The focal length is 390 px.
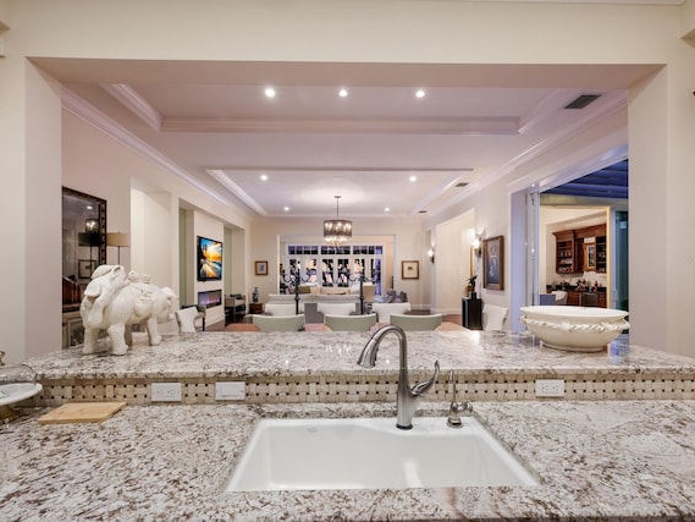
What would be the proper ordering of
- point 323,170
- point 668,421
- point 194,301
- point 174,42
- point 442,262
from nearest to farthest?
point 668,421 < point 174,42 < point 323,170 < point 194,301 < point 442,262

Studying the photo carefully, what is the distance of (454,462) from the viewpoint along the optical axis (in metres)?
1.21

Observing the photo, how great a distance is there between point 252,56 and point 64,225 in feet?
7.59

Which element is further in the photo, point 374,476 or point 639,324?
point 639,324

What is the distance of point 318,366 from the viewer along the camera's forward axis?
1.40m

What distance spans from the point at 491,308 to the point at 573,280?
6014 mm

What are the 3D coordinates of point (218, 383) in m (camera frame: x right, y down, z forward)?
(-0.45, 0.42, 1.34)

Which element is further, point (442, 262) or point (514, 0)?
point (442, 262)

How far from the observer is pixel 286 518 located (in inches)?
28.1

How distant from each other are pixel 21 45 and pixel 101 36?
0.48m

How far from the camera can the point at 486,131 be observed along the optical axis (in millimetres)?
4323

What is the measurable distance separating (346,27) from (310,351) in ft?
6.51

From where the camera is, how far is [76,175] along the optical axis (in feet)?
11.6

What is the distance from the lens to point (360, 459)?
1230mm

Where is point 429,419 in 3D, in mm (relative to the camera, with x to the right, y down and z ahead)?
(270, 525, 1287)

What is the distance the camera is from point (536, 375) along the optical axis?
1376 millimetres

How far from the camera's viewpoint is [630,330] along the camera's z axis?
2.73 m

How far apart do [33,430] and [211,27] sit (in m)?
2.28

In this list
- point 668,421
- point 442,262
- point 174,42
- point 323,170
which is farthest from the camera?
point 442,262

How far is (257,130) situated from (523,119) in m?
2.85

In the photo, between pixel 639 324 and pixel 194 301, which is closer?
pixel 639 324

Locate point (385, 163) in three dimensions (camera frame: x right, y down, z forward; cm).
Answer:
(55, -142, 566)

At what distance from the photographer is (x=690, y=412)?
1.24 meters
